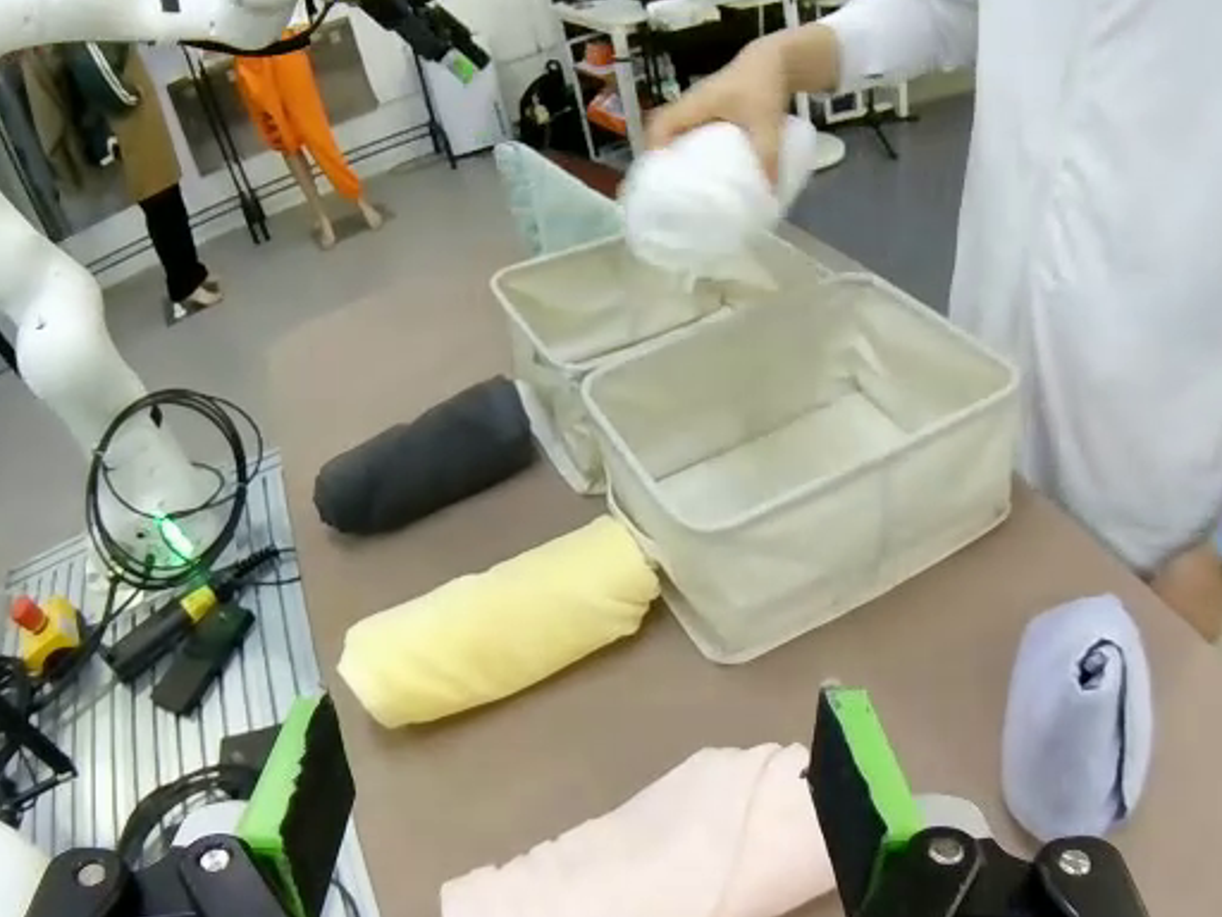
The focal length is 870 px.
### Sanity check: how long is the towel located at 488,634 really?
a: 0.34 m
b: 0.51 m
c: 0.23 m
c

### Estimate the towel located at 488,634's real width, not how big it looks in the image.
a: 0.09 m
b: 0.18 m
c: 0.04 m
a

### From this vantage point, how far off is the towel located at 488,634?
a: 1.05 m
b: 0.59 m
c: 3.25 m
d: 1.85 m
b

